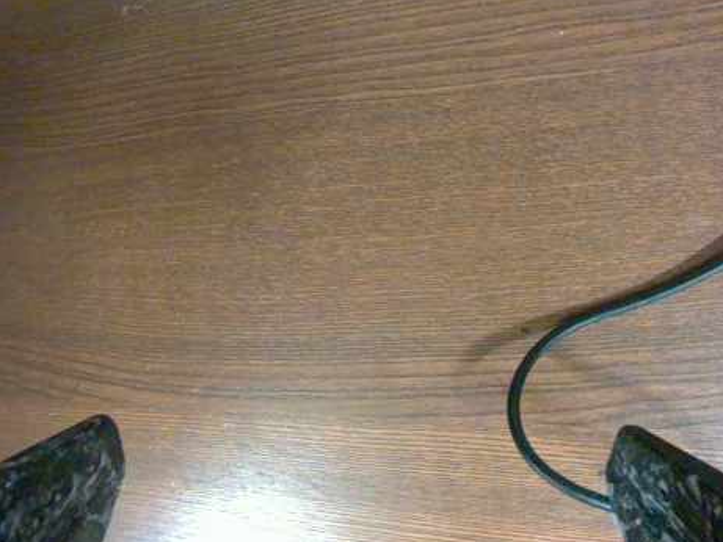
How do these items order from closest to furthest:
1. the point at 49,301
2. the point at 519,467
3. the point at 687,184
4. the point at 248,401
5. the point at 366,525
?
the point at 687,184 < the point at 519,467 < the point at 366,525 < the point at 248,401 < the point at 49,301

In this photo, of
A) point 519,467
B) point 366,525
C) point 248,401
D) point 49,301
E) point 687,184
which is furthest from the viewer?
point 49,301

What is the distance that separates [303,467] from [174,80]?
0.811 ft

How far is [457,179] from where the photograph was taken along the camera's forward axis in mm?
262

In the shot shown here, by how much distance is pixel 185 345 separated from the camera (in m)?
0.317

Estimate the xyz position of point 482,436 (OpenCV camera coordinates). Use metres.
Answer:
(0.062, 0.084, 0.258)

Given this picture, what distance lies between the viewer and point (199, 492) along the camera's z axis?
0.314m

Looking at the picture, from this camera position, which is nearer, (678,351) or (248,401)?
(678,351)

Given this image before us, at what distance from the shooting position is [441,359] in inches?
10.43

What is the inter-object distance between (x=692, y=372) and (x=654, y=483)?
17.9 centimetres

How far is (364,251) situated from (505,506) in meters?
0.150

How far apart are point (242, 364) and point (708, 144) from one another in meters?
0.266

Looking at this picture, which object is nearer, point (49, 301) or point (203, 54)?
point (203, 54)

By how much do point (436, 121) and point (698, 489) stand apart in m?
0.223

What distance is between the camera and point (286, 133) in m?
0.294

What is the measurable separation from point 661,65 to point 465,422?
0.196m

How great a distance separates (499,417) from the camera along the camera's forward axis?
25.5 cm

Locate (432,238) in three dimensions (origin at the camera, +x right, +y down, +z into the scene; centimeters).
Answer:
(3.7, -1.7, 26.6)

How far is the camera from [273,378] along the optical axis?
29.7 cm

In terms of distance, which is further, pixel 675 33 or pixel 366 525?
pixel 366 525

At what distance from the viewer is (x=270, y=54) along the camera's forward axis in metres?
0.297

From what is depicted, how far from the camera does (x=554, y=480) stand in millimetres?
240

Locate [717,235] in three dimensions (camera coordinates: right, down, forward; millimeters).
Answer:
(161, -16, 223)
